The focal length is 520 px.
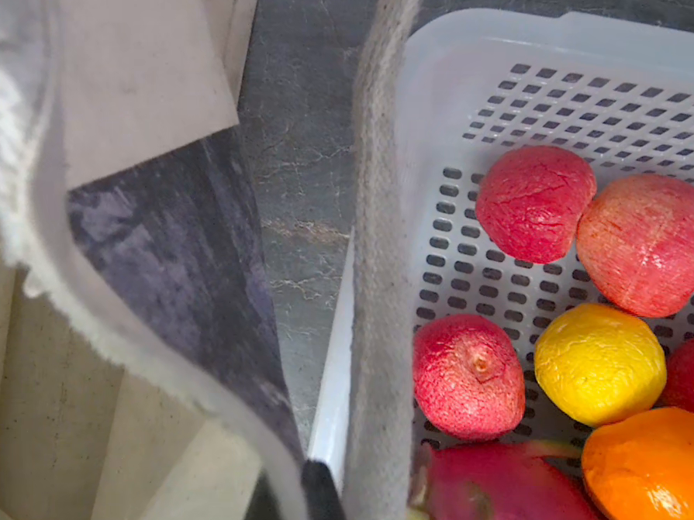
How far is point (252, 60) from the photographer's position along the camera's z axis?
0.981ft

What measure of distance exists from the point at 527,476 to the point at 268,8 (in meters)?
0.265

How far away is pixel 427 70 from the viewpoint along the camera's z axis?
0.201 meters

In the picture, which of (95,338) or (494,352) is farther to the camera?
(494,352)

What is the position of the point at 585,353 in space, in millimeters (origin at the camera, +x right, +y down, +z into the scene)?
(109, 39, 264)

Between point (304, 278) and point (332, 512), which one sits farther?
point (304, 278)

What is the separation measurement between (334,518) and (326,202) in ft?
0.773

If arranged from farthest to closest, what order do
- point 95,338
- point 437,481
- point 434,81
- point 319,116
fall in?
point 319,116 > point 437,481 > point 434,81 > point 95,338

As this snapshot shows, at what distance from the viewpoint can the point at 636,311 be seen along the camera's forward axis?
269 millimetres

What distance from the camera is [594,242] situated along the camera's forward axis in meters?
0.266

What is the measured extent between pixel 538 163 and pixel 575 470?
0.499 feet

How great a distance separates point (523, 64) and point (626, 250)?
9.8cm

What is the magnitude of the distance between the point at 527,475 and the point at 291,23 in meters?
0.251

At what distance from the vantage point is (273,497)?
8.4 centimetres

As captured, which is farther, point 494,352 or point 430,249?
point 430,249

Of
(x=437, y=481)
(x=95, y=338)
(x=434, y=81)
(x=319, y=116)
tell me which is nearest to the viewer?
(x=95, y=338)

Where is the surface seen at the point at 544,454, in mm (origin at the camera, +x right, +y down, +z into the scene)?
(91, 84, 270)

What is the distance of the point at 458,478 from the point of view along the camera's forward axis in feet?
0.805

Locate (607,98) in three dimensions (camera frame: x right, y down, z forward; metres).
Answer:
(0.109, -0.065, 0.228)

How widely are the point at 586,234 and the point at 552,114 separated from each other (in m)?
0.060

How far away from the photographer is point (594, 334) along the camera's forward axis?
26.5 centimetres

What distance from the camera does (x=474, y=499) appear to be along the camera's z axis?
237mm

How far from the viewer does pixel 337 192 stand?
30.7 centimetres
